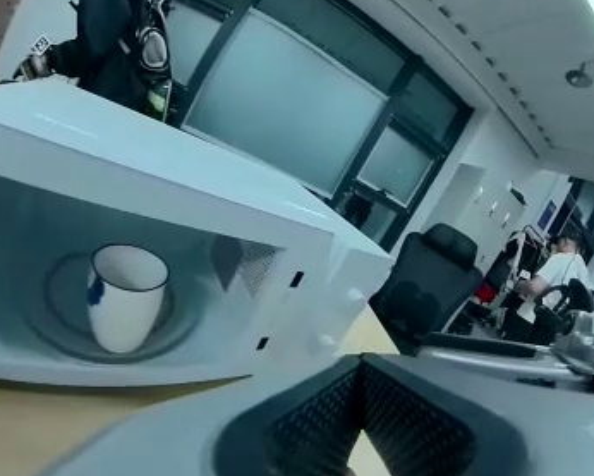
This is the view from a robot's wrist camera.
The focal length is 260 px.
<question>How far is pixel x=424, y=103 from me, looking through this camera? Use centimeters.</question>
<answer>About 236.3 cm.</answer>
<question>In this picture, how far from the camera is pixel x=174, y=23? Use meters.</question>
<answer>About 1.886 m.</answer>
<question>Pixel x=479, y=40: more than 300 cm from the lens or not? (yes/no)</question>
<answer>No.</answer>
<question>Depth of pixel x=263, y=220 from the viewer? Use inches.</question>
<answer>About 9.3 in.</answer>
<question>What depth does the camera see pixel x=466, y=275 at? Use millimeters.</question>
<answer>About 1190 mm.</answer>
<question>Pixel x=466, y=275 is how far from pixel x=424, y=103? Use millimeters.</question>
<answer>About 2088 mm.</answer>
